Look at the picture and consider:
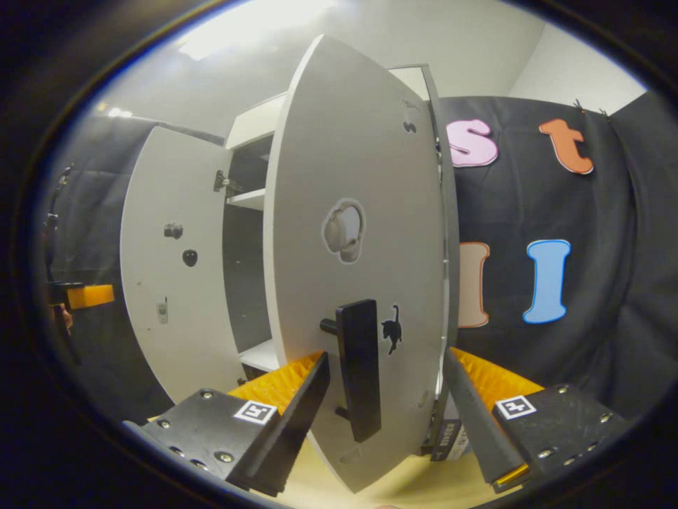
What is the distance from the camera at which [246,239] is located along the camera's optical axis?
0.61m

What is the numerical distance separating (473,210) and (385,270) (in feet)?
1.68

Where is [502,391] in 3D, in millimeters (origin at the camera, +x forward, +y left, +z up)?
(70, -75, -77)

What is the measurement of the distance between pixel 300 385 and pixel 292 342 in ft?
0.12

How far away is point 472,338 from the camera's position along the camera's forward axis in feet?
1.80

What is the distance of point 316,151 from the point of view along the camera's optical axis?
0.501 feet

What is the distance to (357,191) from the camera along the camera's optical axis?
18.3 cm

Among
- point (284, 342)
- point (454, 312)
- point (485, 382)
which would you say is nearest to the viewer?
point (485, 382)

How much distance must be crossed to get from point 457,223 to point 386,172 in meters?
0.14

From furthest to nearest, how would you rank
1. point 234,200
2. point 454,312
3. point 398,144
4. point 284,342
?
point 234,200 > point 454,312 > point 398,144 > point 284,342

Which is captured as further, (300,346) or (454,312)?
(454,312)

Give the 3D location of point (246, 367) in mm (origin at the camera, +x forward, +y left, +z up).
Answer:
(515, 270, -337)

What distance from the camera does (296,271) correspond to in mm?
143

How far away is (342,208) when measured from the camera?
172 millimetres

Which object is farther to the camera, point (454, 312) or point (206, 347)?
point (206, 347)

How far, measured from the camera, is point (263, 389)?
0.10 metres

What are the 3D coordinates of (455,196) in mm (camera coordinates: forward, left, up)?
(277, -158, 95)

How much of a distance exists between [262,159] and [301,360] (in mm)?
677

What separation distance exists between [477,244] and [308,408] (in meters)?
0.62

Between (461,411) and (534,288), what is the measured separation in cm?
59.6

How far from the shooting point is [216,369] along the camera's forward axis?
430 mm

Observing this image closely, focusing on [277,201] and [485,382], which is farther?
[277,201]

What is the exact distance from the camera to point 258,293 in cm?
63.9
